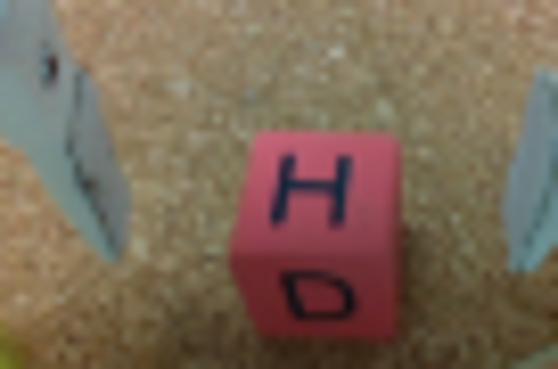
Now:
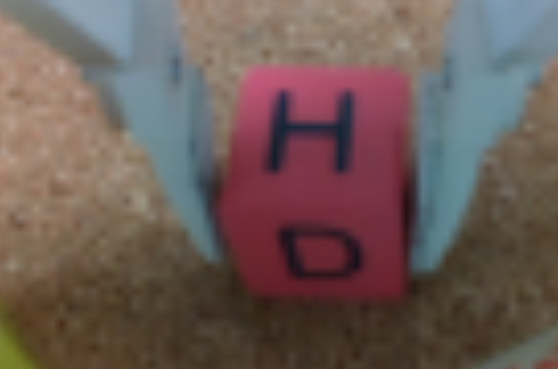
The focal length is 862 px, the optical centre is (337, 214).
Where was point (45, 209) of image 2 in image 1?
[53, 250]
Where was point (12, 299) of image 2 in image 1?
[18, 331]
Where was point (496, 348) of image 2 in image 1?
out of view
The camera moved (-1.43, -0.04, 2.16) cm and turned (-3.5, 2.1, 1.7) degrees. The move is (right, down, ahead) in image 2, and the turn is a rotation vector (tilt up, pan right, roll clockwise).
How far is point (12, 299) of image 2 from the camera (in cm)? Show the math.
Same point in image 1: (18, 331)
Lens distortion: small
Corrected for the turn = (18, 331) rotated by (3.5, -2.1, -1.7) degrees = (-13, 289)
Shift in x = -13 - 12 = -25 px
Pixels from centre = -13 - 337 = -350 px
Depth = (focal length · move right - pixels from centre · move ahead) / shift = (862 · (-1.43) - (-350) · 2.16) / (-25) = (-1232.66 - (-756)) / (-25) = -476.66 / (-25) = 19.1 cm
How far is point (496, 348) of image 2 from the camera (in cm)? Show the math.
Same point in image 1: out of view, so can't triangulate
Depth ≈ 18.0 cm
